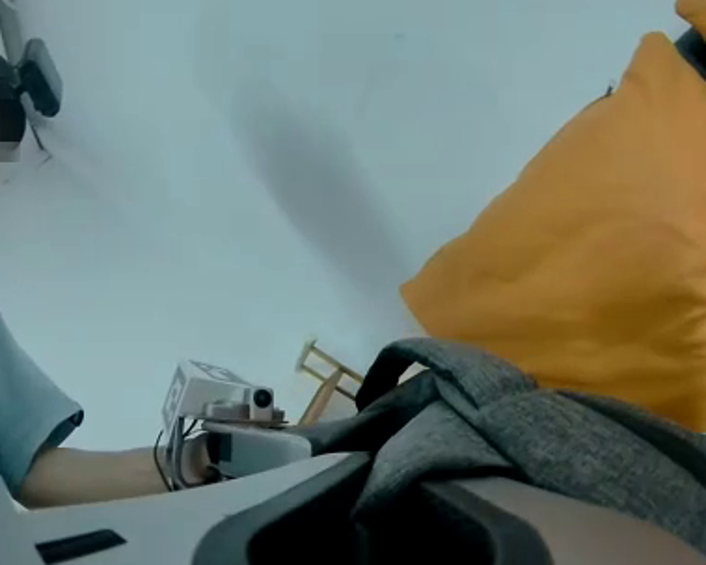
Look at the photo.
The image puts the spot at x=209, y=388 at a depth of 8.9 in.
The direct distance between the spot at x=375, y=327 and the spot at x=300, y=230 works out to 15.3 in.
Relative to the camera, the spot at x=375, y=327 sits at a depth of 36.2 in.
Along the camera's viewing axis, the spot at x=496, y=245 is 13.1 in out.
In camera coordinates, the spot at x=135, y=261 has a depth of 42.4 in.
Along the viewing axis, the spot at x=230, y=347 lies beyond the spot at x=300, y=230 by 14.5 in.
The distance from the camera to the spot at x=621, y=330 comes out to 8.5 in.
